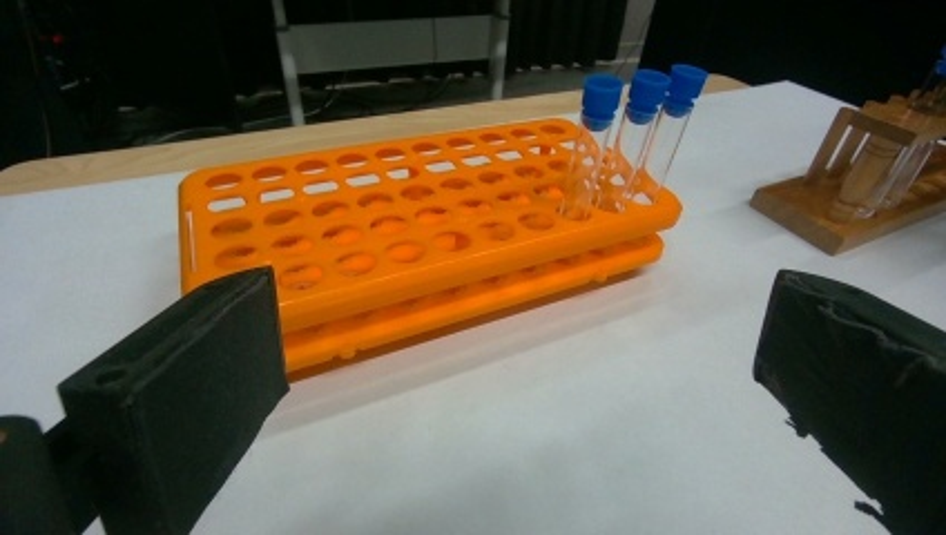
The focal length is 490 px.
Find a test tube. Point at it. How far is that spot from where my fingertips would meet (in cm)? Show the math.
Where the fingertips would meet: at (514, 300), depth ≈ 11.4 cm
Test tube: at (603, 83), depth ≈ 20.2 cm
Forward = object depth − fingertip depth = 20.2 − 11.4 = 8.8 cm
Right of the fingertips ≈ 4.5 cm
Down from the fingertips ≈ -8.5 cm
Distance = √(forward² + right² + down²) = √(8.8² + 4.5² + (-8.5)²) = 13.0 cm
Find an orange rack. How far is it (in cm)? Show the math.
Location: (409, 232)
Edge pixels: (184, 280), (677, 203)
Size in the image = √((677 − 184)² + (280 − 203)²) = 499 px
True size ≈ 24.0 cm
Distance from the camera = focal length × true size / size in the image = 490 × 24.0 / 499 = 23.6 cm
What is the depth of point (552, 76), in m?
2.431
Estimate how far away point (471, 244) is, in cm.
22.2
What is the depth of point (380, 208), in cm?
24.8
